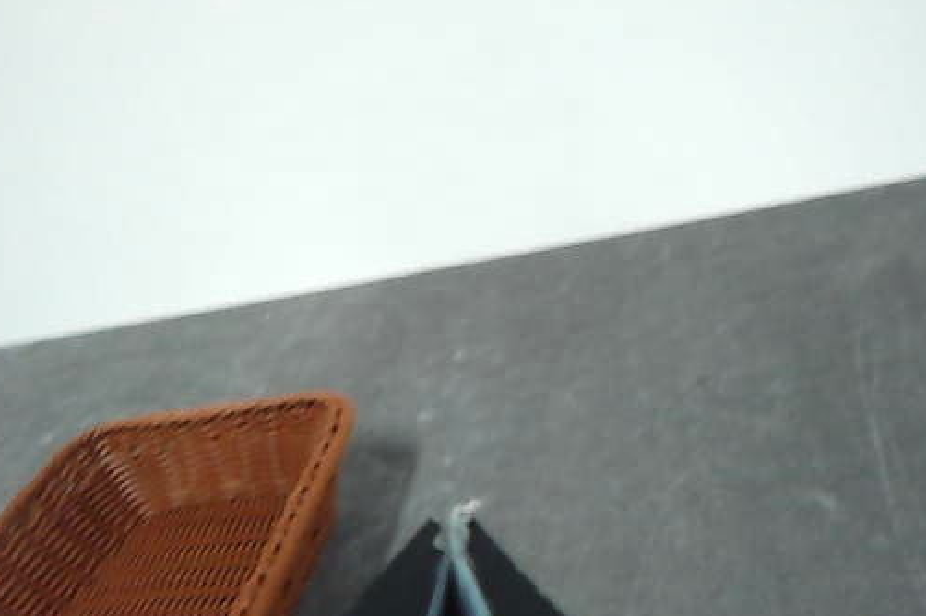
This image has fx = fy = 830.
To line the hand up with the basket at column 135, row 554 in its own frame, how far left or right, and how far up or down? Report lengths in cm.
Left: 19.5 centimeters / down: 20.9 centimeters.

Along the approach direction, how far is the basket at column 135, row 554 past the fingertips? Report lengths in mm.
About 313 millimeters.

